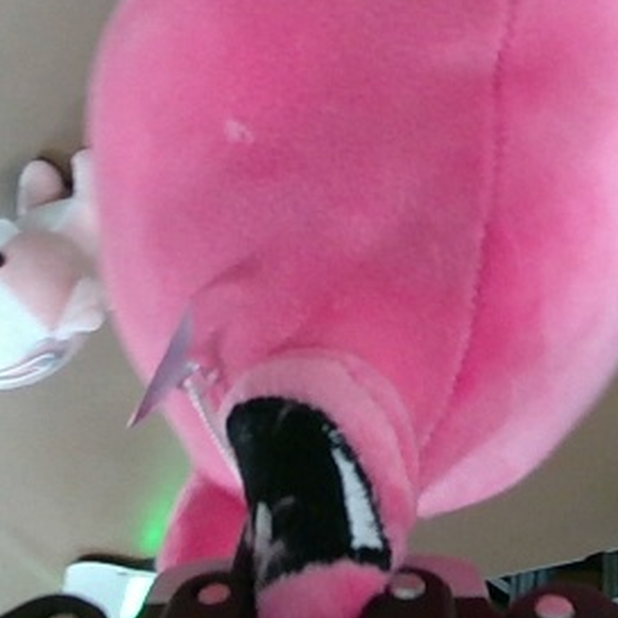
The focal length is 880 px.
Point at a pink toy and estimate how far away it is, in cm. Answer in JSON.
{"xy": [392, 105], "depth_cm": 16.4}
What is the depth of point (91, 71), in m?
0.570
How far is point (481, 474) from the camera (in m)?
0.167
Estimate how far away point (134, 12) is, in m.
0.189
